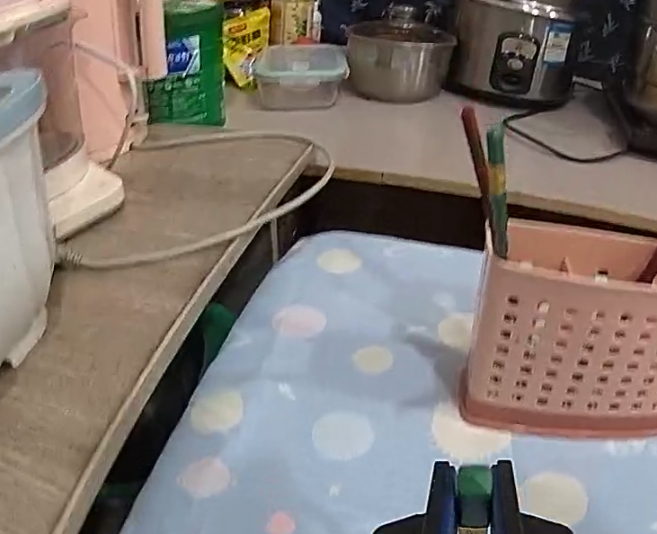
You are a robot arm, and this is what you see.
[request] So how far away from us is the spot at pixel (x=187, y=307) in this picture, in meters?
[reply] 0.423 meters.
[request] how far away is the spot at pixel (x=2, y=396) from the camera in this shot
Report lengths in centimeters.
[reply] 34.7 centimeters.
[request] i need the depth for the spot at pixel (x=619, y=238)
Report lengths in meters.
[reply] 0.352 meters.
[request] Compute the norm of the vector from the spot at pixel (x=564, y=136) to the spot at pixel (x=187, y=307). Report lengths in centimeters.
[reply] 65.7 centimeters.
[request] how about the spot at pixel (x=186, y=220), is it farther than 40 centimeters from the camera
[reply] Yep.
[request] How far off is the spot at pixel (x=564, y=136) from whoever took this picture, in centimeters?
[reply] 80.5 centimeters.
